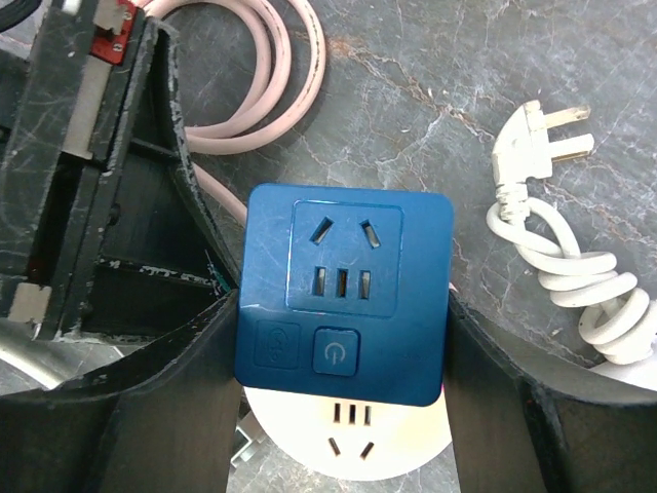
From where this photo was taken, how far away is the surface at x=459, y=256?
Around 21 centimeters.
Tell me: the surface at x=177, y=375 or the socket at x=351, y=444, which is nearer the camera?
The surface at x=177, y=375.
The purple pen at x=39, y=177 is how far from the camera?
Can't see any purple pen.
